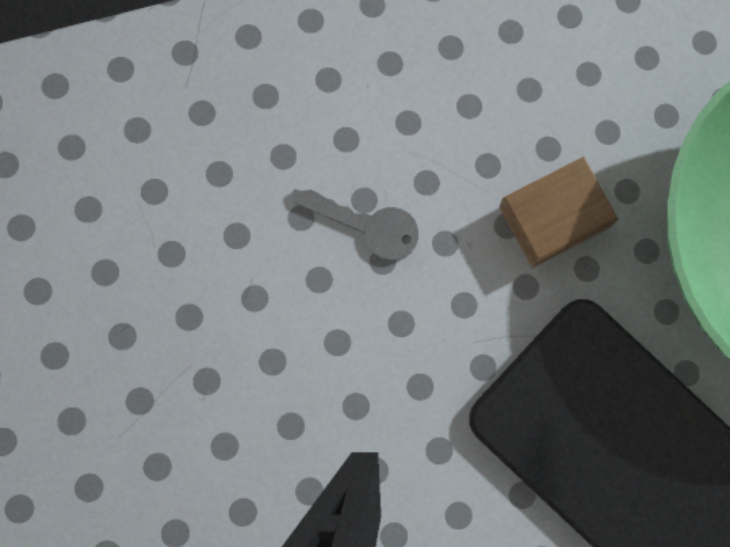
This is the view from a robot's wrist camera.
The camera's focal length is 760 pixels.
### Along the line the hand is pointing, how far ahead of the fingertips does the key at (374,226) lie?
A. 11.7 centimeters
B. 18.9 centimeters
B

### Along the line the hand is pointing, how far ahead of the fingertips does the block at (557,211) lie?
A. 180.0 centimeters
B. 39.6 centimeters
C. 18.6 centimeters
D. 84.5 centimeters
C

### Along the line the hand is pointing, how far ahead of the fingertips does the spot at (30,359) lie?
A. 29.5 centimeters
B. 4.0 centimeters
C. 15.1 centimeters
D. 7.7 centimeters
C

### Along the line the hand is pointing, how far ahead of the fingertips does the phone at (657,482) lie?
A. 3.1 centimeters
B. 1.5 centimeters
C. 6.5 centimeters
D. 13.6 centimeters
D

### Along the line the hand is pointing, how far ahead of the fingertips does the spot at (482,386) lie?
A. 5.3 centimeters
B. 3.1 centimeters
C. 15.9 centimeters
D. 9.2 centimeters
C

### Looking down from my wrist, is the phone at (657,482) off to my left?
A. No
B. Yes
A

